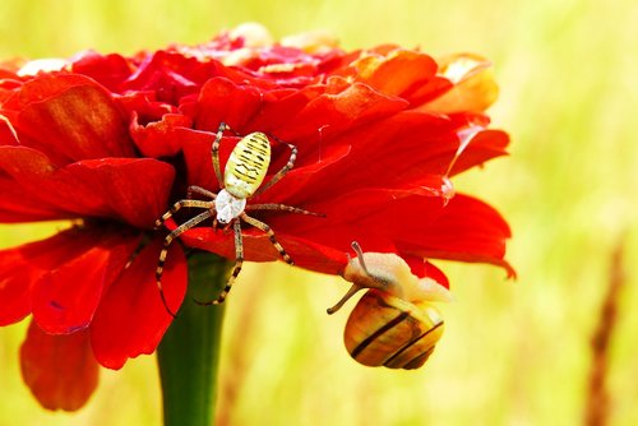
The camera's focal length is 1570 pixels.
**What's the camera depth reading for the red petal @ (138, 308)? In centimeters, please.**
29.2

**What's the camera depth reading for the spot at pixel (428, 236)? In centimeters, please.**
31.2

**What's the camera depth reading for the spider @ (232, 202)? In centimeters, please.**
29.7

